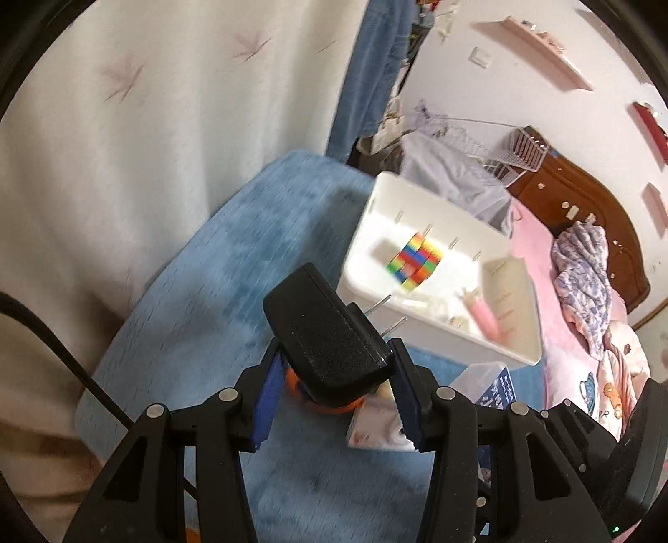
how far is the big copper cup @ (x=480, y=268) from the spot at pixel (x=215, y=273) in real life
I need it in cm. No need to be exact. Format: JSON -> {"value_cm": null}
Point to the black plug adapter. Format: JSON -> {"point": [324, 335]}
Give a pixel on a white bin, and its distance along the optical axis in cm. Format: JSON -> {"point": [433, 329], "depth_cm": 27}
